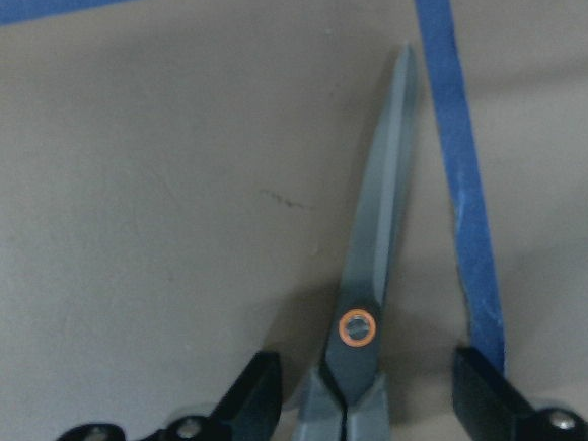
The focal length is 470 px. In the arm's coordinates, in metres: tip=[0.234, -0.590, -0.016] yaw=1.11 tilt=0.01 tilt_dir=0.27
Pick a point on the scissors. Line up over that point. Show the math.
Scissors: pixel (381, 250)
Going straight down, the gripper lands at: (363, 368)
Gap right in the image ≈ 0.005 m
Gap up in the image ≈ 0.045 m
Image right, in the arm's axes = (cos(yaw), sin(yaw)) = (cos(1.11), sin(1.11)) = (0.445, 0.896)
Image up, in the arm's axes = (-sin(yaw), cos(yaw)) = (-0.896, 0.445)
Move = gap right × image right + gap up × image up = 0.005 × (0.445, 0.896) + 0.045 × (-0.896, 0.445) = (-0.038, 0.025) m
Goal = tip + move = (0.234, -0.590) + (-0.038, 0.025) = (0.196, -0.565) m
Length of the move = √((-0.038)² + 0.025²) = 0.045 m
Already lined up (within 0.02 m)? 0.045 ≥ 0.02, so no
